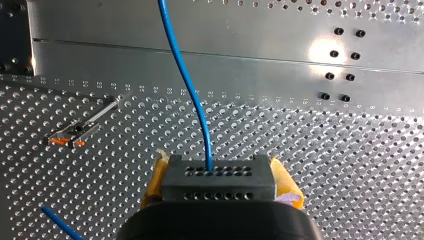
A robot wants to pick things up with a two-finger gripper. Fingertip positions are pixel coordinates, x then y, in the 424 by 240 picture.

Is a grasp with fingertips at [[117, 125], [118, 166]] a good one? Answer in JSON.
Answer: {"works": false, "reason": "misses"}

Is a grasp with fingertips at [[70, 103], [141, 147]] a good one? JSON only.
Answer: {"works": false, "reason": "misses"}

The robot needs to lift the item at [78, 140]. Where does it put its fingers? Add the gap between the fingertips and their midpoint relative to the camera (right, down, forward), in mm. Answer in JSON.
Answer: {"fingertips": [[36, 142], [111, 122]], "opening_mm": 83, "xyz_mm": [-145, 4, 314]}

